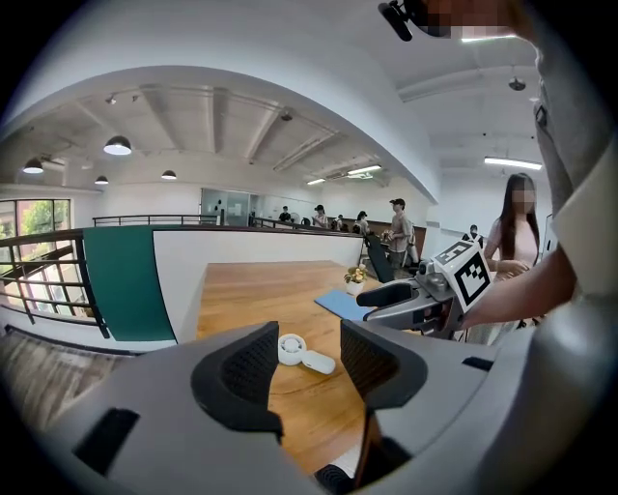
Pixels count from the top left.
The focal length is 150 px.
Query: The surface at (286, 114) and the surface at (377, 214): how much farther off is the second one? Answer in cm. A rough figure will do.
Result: Approx. 287cm.
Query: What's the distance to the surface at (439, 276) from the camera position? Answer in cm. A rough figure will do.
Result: Approx. 17cm.
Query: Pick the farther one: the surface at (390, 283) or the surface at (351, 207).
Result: The surface at (351, 207).
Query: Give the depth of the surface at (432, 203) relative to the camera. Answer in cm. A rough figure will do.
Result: Approx. 316cm.
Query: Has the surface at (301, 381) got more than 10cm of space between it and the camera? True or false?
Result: True.
